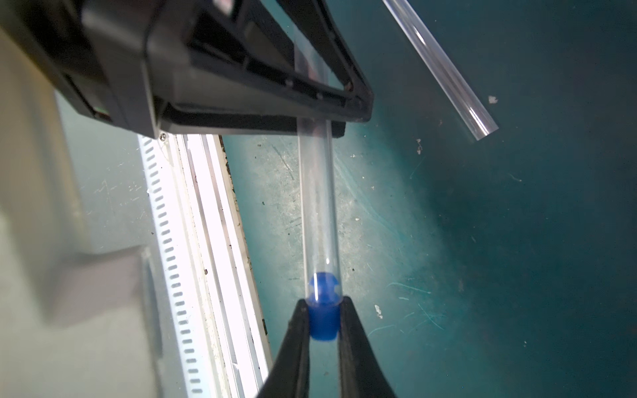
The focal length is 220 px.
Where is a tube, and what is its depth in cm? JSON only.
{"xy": [478, 120], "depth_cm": 17.5}
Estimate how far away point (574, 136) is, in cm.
15.5
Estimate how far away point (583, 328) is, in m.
0.15
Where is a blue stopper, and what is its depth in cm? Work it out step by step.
Position in the image: (323, 303)
Edge pixels: (308, 305), (339, 307)
Size in pixels = sqrt((339 - 308)^2 + (307 - 305)^2) = 31 px
Real size: about 1.2 cm
Distance = focal length * real size / size in pixels = 220 * 1.2 / 31 = 8.5 cm
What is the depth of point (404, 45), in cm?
19.5
